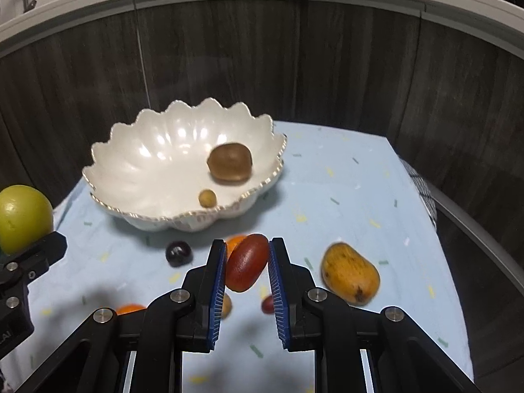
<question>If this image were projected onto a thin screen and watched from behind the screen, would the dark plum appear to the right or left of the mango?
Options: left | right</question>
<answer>right</answer>
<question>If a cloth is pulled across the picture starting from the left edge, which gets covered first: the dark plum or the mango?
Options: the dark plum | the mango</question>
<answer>the dark plum</answer>
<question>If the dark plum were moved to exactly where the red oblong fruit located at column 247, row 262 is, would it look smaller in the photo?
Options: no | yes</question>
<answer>no</answer>
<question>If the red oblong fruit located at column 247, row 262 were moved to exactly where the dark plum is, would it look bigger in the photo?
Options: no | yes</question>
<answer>no</answer>
